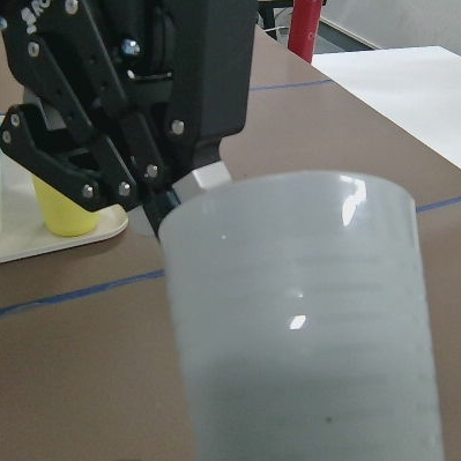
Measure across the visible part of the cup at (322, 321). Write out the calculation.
Real size ≈ 7.3 cm
Opposite edges: (176, 340), (427, 308)
Apparent size = sqrt((427 - 176)^2 + (340 - 308)^2) = 253 px
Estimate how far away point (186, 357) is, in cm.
15.1
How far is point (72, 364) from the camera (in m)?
0.444
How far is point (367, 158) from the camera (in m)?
0.793
